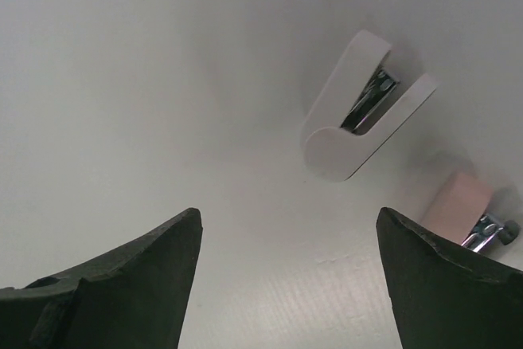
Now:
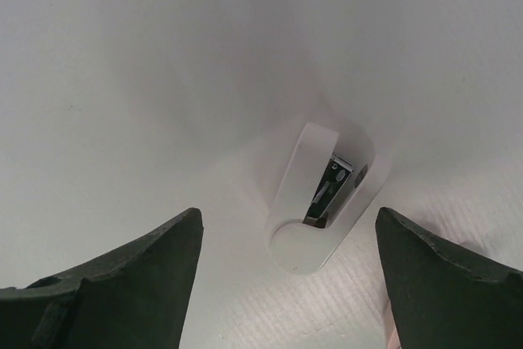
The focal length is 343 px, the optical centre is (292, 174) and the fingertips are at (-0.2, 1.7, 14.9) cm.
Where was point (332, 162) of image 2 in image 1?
[379, 70]
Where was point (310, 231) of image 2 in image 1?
[346, 137]
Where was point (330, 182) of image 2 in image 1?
[374, 90]
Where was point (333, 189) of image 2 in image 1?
[376, 97]
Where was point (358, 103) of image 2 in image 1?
[416, 18]
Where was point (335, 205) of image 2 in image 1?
[376, 113]
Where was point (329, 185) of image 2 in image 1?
[373, 93]
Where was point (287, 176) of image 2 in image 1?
[330, 82]
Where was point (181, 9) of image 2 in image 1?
out of view
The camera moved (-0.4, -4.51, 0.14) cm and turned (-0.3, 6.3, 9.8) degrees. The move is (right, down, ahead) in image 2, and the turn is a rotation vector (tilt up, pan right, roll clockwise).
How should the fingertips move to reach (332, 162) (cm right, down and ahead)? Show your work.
In image 1: (379, 70)
Lens distortion: small
Without the rotation = (379, 70) rotated by (0.3, -6.3, -9.8) degrees = (321, 60)
Parallax in y = 60 - 162 = -102 px
Pixels from centre = 60 - 174 = -114 px
Depth = (focal length * move down - pixels from centre * move ahead) / parallax = (343 * (-4.51) - (-114) * 0.14) / (-102) = (-1546.93 - (-15.96)) / (-102) = -1530.97 / (-102) = 15.0 cm
Right of the camera = (x - centre x) * depth / focal length = (332 - 292) * 15.0 / 343 = 1.7 cm
Down from the camera = (y - centre y) * depth / focal length = (162 - 174) * 15.0 / 343 = -0.5 cm
Offset = (right, down, depth) - fingertips = (1.7, -0.5, 15.0) - (-0.2, 1.7, 14.9) = (1.9, -2.2, 0.1) cm
Is that point where the fingertips would close? no
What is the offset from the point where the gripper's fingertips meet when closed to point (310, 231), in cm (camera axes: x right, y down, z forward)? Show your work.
In image 1: (346, 137)
Lens distortion: small
Without the rotation = (346, 137) rotated by (0.3, -6.3, -9.8) degrees = (301, 130)
Parallax in y = 130 - 231 = -101 px
Pixels from centre = 130 - 174 = -44 px
Depth = (focal length * move down - pixels from centre * move ahead) / parallax = (343 * (-4.51) - (-44) * 0.14) / (-101) = (-1546.93 - (-6.16)) / (-101) = -1540.77 / (-101) = 15.3 cm
Right of the camera = (x - centre x) * depth / focal length = (310 - 292) * 15.3 / 343 = 0.8 cm
Down from the camera = (y - centre y) * depth / focal length = (231 - 174) * 15.3 / 343 = 2.5 cm
Offset = (right, down, depth) - fingertips = (0.8, 2.5, 15.3) - (-0.2, 1.7, 14.9) = (1.0, 0.8, 0.4) cm
Is that point where the fingertips would close? yes
